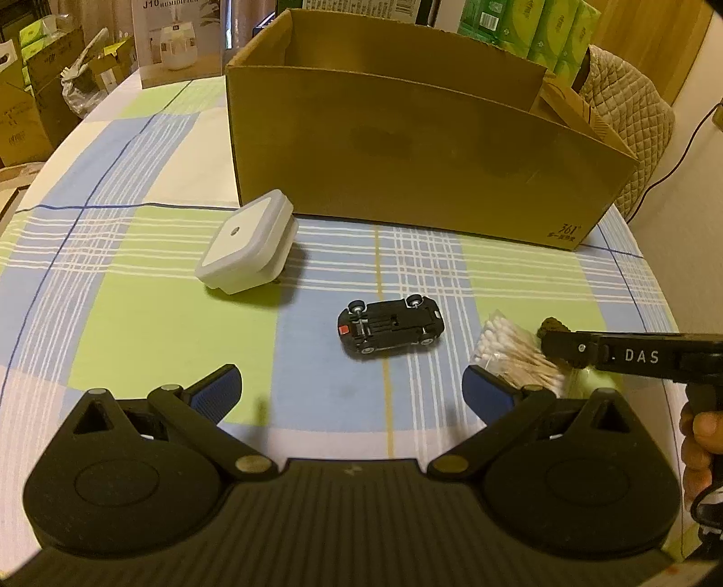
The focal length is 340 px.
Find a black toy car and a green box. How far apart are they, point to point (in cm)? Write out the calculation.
Black toy car: at (412, 320), depth: about 20.6 cm
Green box: at (518, 27), depth: about 33.5 cm
Difference across the image: about 44.7 cm
Depth difference = 33.5 - 20.6 = 12.9 cm
Distance = sqrt(difference across the image^2 + depth difference^2) = sqrt(44.7^2 + 12.9^2) = 46.5 cm
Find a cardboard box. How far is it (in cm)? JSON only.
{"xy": [340, 117], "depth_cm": 19.4}
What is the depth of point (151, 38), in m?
0.316
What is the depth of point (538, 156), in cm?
20.8
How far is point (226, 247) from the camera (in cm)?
19.8
